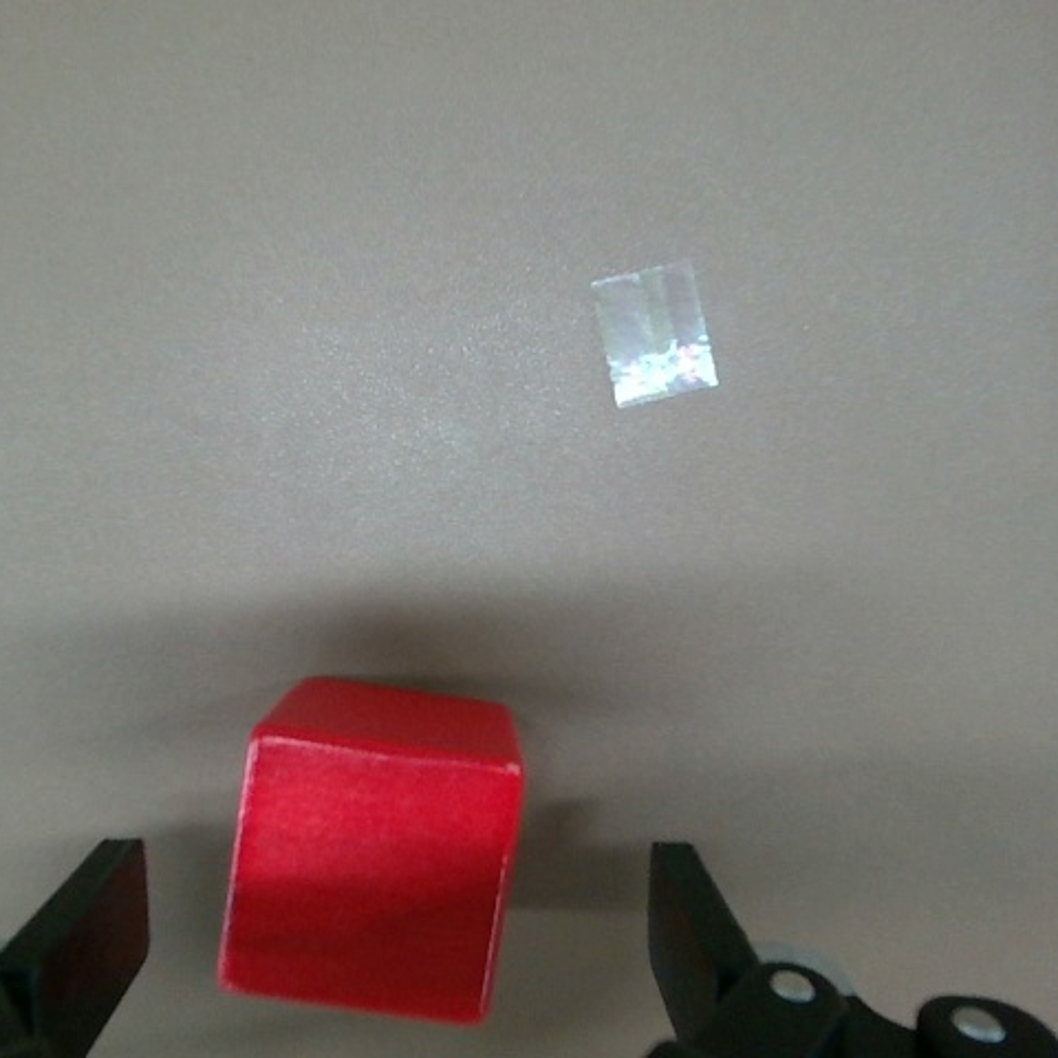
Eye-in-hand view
> How wide is the red block where the fingers would close on it?
About 1.9 inches.
> distance camera the red block
Its depth is about 6.0 inches.
